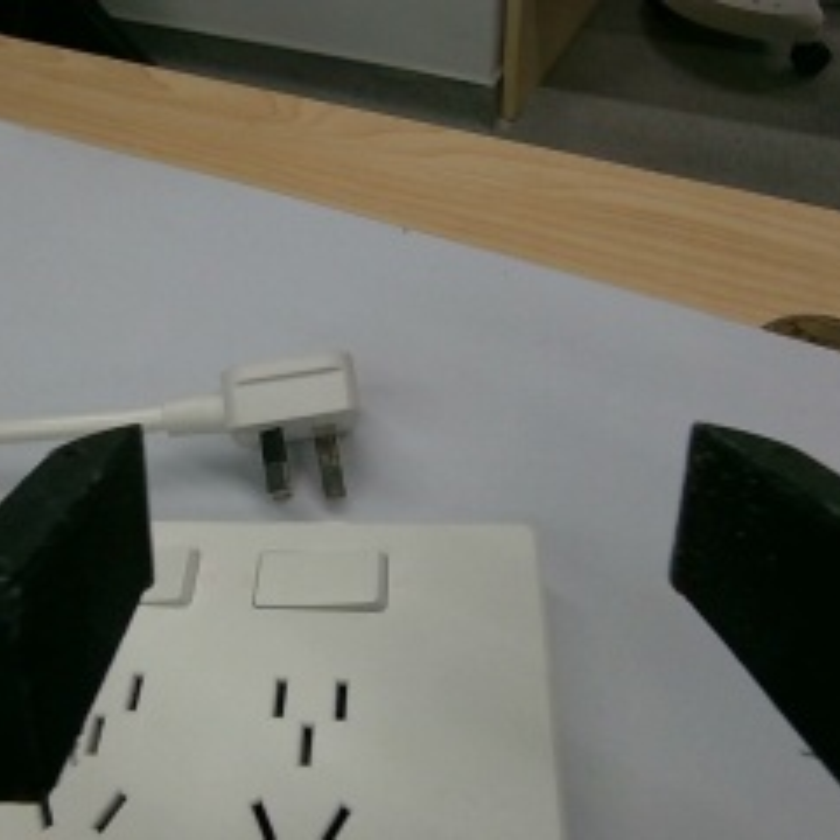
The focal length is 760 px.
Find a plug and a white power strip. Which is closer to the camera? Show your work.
Plug: pixel (288, 397), depth ≈ 19.6 cm
White power strip: pixel (323, 708), depth ≈ 15.4 cm
Depths: 15.4 < 19.6
Closer to the camera: white power strip
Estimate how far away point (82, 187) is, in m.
0.33
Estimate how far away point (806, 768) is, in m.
0.16
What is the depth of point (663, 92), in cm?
144.9
